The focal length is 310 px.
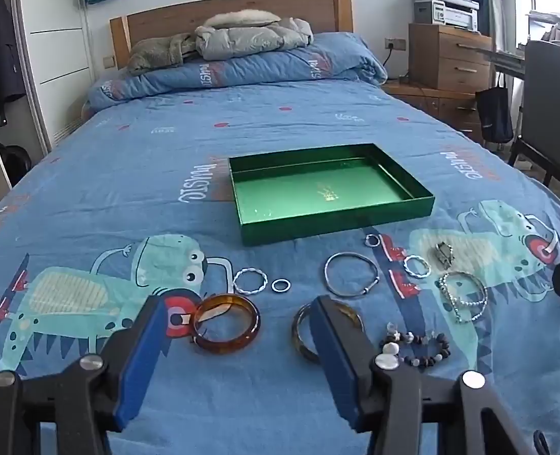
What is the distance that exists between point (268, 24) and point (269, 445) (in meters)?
1.782

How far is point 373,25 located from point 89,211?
83.51 inches

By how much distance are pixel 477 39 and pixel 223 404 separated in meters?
2.298

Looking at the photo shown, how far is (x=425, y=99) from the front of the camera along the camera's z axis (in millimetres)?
1701

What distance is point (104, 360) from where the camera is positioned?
69mm

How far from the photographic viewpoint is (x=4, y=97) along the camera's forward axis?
931 mm

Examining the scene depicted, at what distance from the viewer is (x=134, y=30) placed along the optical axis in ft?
5.167

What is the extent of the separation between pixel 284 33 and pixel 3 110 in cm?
155.8

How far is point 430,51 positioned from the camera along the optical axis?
5.372 feet

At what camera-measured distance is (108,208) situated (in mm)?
513

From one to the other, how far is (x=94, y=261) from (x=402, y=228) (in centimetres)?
45.5

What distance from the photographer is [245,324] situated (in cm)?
32.5

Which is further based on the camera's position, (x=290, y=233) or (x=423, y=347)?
(x=290, y=233)

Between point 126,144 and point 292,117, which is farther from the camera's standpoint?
point 292,117

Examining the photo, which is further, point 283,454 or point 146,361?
point 283,454

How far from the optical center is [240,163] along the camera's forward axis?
1.896 ft

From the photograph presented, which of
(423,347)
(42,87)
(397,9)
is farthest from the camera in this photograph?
(397,9)

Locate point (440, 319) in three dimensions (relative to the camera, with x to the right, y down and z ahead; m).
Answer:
(0.186, 0.105, 0.315)

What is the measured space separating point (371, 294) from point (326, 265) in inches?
2.67

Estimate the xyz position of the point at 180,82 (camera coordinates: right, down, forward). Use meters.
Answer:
(-0.474, -0.718, 1.367)

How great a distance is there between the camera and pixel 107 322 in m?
0.319

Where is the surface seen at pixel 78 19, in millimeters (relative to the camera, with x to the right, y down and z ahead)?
(-1291, -1400, 1408)

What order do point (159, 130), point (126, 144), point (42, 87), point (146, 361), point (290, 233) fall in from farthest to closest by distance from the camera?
point (42, 87) → point (159, 130) → point (126, 144) → point (290, 233) → point (146, 361)
